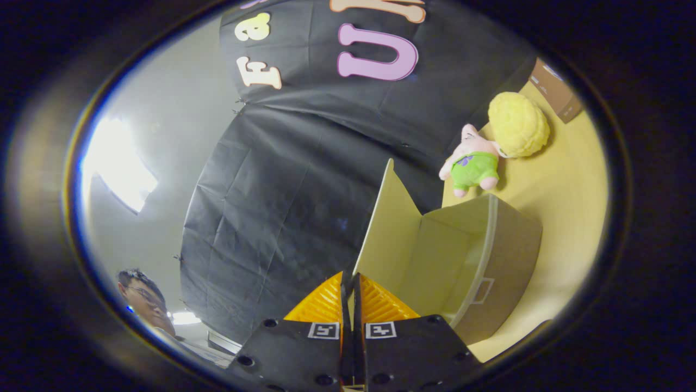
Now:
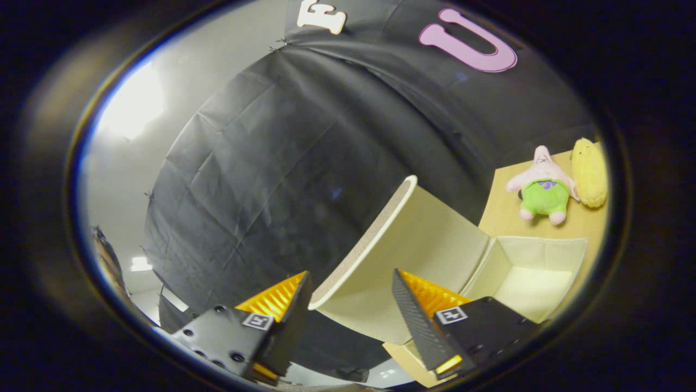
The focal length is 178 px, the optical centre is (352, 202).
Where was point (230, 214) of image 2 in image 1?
[252, 259]
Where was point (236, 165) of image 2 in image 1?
[245, 221]
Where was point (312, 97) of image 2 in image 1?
[283, 153]
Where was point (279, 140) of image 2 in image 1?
[271, 195]
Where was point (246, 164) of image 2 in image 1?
[252, 218]
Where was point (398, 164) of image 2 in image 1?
[368, 187]
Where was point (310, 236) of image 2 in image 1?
[318, 262]
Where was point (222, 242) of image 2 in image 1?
[251, 282]
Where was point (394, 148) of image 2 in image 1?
[358, 176]
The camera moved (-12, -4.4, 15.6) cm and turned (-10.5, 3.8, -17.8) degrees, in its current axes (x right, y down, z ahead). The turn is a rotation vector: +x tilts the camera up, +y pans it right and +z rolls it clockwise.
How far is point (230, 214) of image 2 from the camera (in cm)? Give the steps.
Match in image 1: (252, 259)
Lens distortion: too large to triangulate
Depth ≈ 61.8 cm
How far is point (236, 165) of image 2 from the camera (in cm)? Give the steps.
Match in image 1: (245, 221)
Lens distortion: too large to triangulate
Depth ≈ 61.7 cm
